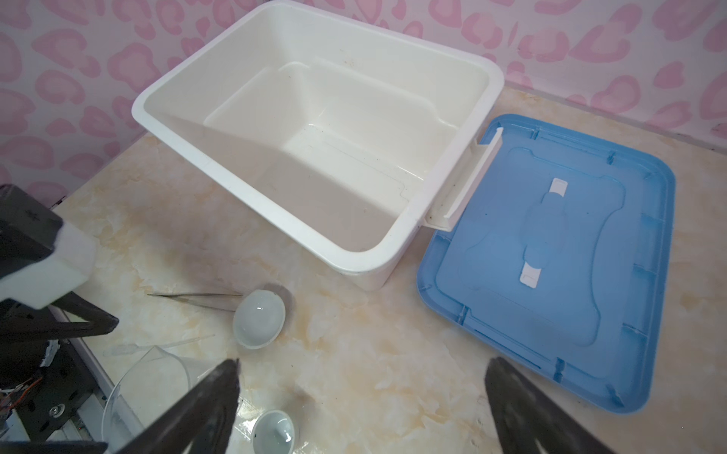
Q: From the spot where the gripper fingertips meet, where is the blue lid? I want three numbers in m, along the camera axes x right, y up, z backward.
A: (0.230, 0.001, -0.221)
